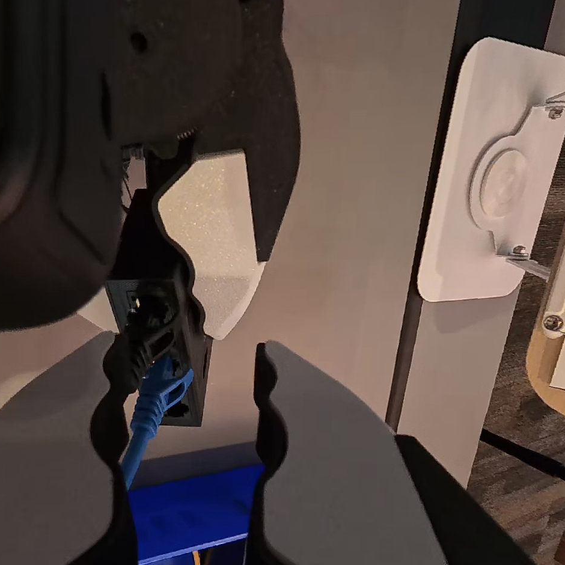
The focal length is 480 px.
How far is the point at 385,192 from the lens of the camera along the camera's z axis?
473 mm

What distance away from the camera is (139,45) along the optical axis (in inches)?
4.32

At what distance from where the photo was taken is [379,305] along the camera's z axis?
49.9 centimetres

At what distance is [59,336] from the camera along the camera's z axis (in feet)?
1.052

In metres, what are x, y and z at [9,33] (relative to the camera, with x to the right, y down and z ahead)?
(-0.021, -0.019, 0.039)

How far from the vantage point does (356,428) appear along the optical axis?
9.4cm

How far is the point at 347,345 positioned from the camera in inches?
19.19

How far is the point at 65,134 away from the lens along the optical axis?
41mm

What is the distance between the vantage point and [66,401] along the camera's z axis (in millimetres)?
90

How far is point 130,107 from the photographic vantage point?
0.115m
